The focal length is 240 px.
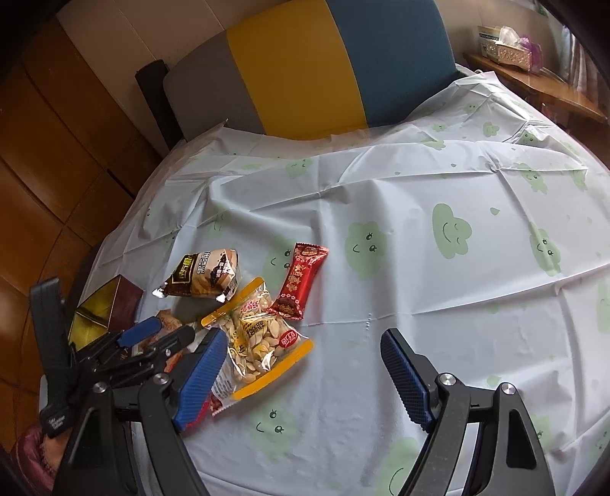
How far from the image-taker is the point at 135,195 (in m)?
1.050

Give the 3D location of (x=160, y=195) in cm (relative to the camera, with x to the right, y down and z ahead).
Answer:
(-33.8, -16.8, 46.2)

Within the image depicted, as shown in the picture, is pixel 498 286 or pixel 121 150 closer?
pixel 498 286

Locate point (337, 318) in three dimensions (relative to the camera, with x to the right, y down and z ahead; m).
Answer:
(0.030, 0.046, 0.203)

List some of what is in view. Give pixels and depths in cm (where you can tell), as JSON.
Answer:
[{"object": "brown bread pack", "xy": [203, 276], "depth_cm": 23.2}, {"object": "red candy pack", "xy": [300, 280], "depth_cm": 22.2}, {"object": "clear yellow-edged seed bag", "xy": [260, 334]}, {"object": "tissue box", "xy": [502, 49]}]

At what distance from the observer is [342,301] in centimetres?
21.0

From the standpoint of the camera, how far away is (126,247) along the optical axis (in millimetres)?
443

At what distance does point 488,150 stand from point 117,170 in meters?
1.518

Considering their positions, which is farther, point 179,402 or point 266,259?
point 266,259

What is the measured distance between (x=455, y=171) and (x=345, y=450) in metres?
0.326

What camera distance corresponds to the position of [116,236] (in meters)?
0.543

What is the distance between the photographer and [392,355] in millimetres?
97

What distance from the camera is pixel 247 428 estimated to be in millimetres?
171

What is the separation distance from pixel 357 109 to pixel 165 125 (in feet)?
2.911

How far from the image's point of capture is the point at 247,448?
16.0 centimetres

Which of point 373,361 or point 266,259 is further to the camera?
point 266,259

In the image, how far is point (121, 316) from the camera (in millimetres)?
269

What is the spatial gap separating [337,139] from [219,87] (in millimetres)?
504
